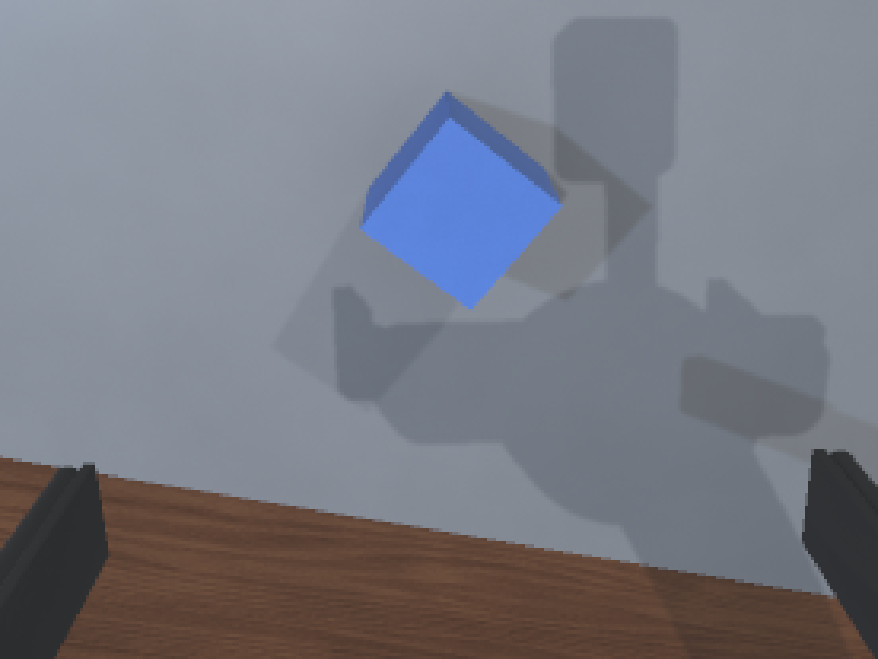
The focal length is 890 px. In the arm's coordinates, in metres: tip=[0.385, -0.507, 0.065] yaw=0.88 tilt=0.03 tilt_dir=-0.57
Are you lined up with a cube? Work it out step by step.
Cube: at (459, 202)
Going straight down, the gripper lands at: (442, 245)
Offset right in the picture: about 0.005 m
Offset up in the picture: about 0.012 m
Picture right, in the arm's axes = (cos(yaw), sin(yaw)) = (cos(0.88), sin(0.88)) = (0.637, 0.771)
Picture up, in the arm's axes = (-sin(yaw), cos(yaw)) = (-0.771, 0.637)
Move = offset right * picture right + offset up * picture up = 0.005 * (0.637, 0.771) + 0.012 * (-0.771, 0.637) = (-0.006, 0.011) m
Target = tip + move = (0.385, -0.507) + (-0.006, 0.011) = (0.379, -0.496) m
Length of the move = sqrt((-0.006)^2 + 0.011^2) = 0.013 m
Lined up (within 0.02 m)? 0.013 < 0.02, so yes
